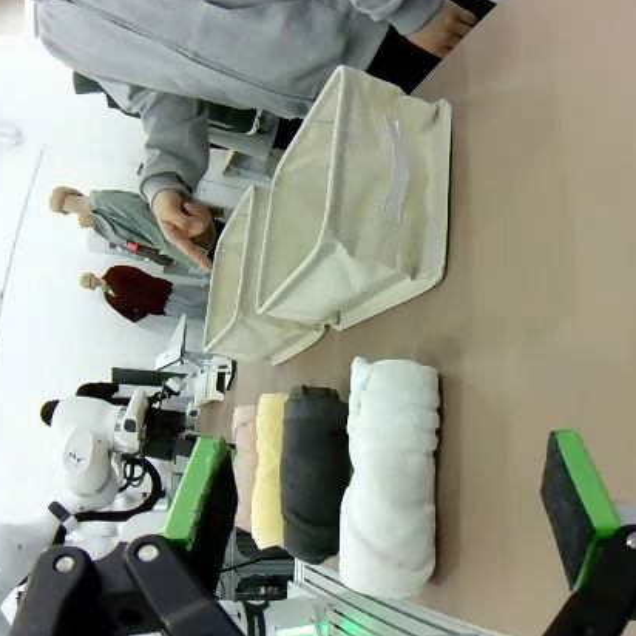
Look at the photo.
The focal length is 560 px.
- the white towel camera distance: 461 mm.
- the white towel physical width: 75 mm.
